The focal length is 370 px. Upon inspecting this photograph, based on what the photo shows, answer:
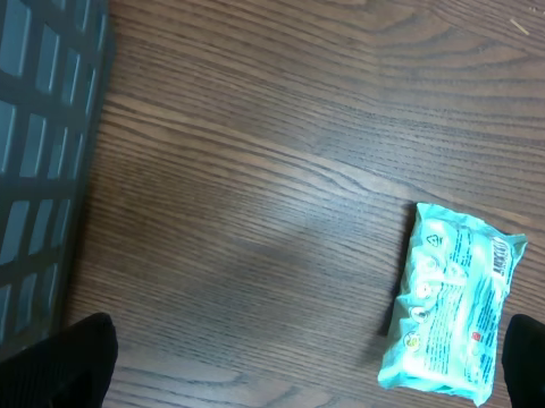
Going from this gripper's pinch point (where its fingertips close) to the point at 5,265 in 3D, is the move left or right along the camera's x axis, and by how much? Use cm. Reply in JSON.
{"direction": "left", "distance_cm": 12.8}

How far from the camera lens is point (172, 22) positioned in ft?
0.862

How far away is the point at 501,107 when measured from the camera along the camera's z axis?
0.866ft

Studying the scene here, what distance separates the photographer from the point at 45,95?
18.5 centimetres

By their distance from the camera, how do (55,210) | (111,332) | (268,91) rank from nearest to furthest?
(111,332), (55,210), (268,91)

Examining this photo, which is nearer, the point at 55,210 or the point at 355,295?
the point at 55,210

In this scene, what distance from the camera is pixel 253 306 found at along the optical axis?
0.264 metres

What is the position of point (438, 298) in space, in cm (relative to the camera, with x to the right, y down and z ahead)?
(11.3, 6.4, 24.0)

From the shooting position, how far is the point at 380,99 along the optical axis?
0.864 feet

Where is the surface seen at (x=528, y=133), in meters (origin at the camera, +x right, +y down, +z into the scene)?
(0.196, -0.054, 0.264)

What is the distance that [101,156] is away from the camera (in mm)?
263

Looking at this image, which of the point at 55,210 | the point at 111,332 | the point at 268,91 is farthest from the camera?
the point at 268,91

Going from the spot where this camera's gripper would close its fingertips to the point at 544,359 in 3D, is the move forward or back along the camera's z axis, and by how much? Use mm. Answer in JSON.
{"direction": "back", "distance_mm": 24}

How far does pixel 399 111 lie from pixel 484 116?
67 millimetres

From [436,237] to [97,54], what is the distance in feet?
0.815

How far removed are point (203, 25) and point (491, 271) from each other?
26.1cm

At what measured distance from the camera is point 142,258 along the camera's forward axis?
26.4cm

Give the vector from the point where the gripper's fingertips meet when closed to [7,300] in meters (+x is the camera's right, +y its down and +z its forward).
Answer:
(-0.133, 0.012, 0.091)

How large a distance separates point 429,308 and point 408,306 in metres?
0.014

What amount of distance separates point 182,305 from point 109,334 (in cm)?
17.4

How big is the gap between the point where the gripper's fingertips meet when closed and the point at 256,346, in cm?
18.3

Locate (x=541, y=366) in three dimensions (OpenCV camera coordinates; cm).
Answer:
(5.7, 3.4, 7.2)

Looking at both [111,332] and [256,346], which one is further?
[256,346]

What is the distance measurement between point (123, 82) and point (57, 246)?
0.384ft

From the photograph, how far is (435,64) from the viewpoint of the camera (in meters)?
0.264

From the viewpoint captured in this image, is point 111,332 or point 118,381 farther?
point 118,381

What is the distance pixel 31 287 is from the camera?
0.208 meters
